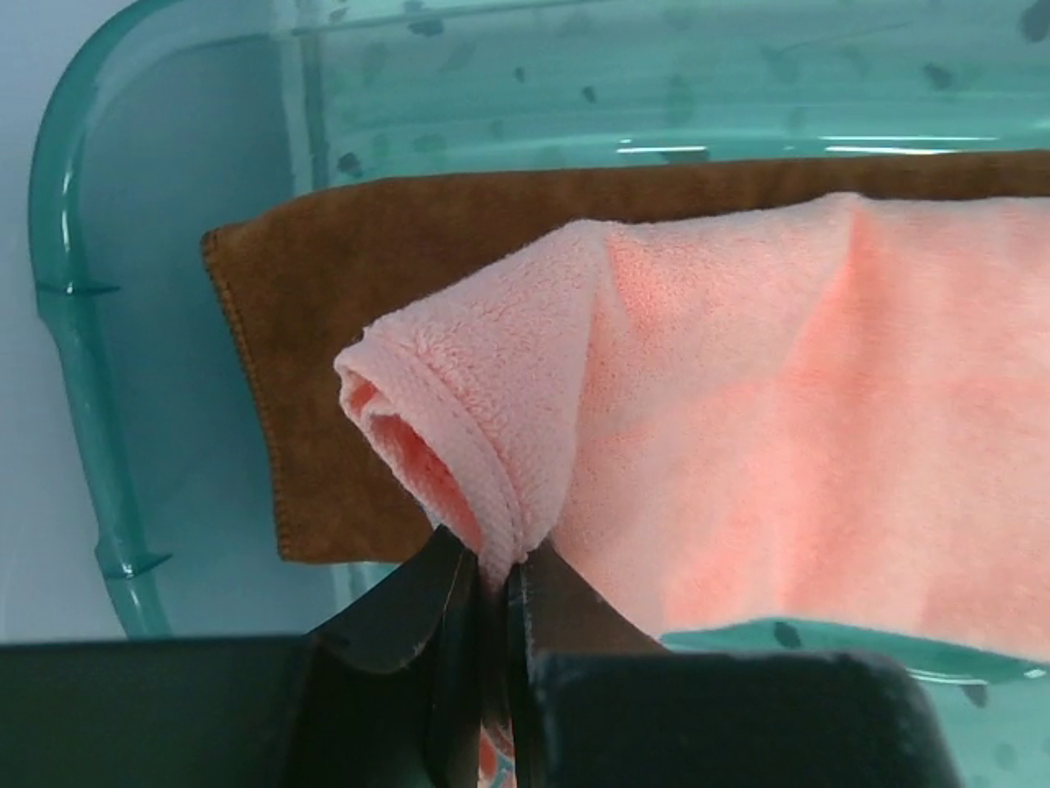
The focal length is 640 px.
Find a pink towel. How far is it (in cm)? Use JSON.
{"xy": [778, 411], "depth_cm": 17.3}
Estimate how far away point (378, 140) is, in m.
0.23
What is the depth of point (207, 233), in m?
0.22
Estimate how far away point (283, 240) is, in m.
0.22
